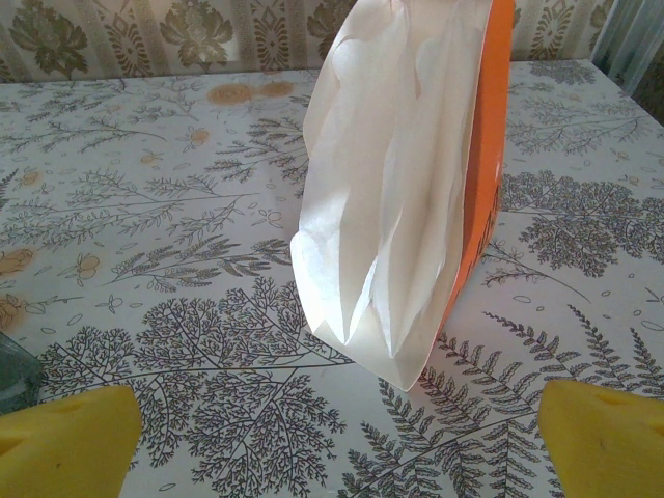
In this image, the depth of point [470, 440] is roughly 0.16 meters.
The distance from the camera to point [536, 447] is 0.16 meters.
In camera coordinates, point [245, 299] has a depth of 0.21 meters.
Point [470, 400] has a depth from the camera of 0.17 meters.
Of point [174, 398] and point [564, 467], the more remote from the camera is point [174, 398].
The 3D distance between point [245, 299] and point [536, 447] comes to 0.14 meters.
